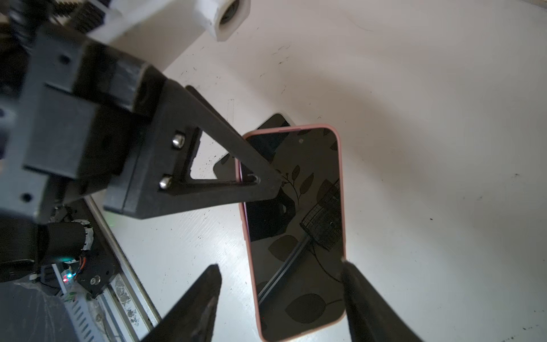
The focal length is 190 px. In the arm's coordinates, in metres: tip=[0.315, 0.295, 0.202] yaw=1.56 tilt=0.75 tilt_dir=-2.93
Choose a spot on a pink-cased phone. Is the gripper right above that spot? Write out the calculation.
Pink-cased phone: at (282, 130)
Going straight down, the gripper lands at: (295, 255)
Offset right in the picture ≈ -0.003 m
Offset up in the picture ≈ 0.087 m
Picture right, in the arm's axes = (cos(yaw), sin(yaw)) = (cos(1.56), sin(1.56)) = (0.011, 1.000)
Picture up, in the arm's axes = (-sin(yaw), cos(yaw)) = (-1.000, 0.011)
Move = offset right × picture right + offset up × picture up = -0.003 × (0.011, 1.000) + 0.087 × (-1.000, 0.011) = (-0.087, -0.002) m
Target = tip + move = (0.315, 0.295) + (-0.087, -0.002) = (0.228, 0.293) m
Distance to move = √((-0.087)² + (-0.002)²) = 0.087 m
Lined up (within 0.02 m)? 0.087 ≥ 0.02, so no
